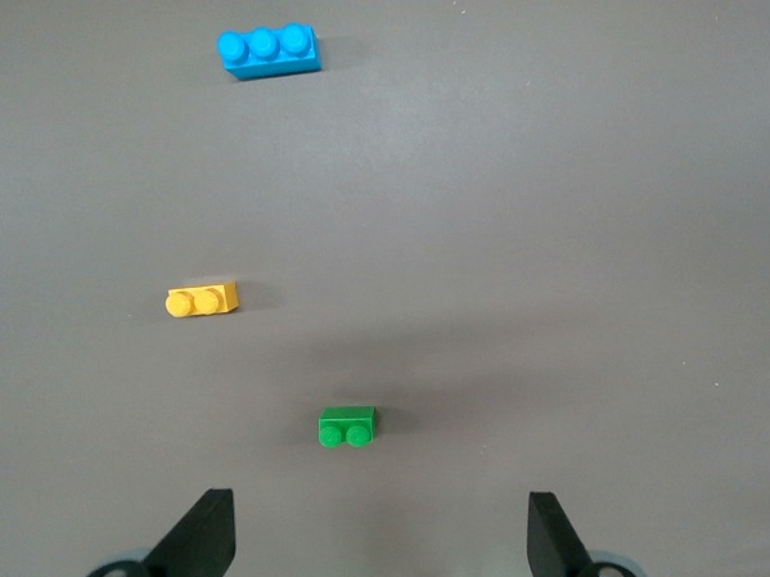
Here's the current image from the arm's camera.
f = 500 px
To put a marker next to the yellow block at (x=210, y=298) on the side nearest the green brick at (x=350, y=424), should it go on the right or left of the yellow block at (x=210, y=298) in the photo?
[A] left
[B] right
[B]
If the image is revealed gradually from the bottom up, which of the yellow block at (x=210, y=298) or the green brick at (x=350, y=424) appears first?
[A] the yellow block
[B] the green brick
[B]
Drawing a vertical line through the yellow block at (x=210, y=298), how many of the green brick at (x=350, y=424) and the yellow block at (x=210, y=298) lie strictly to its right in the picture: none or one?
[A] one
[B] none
[A]
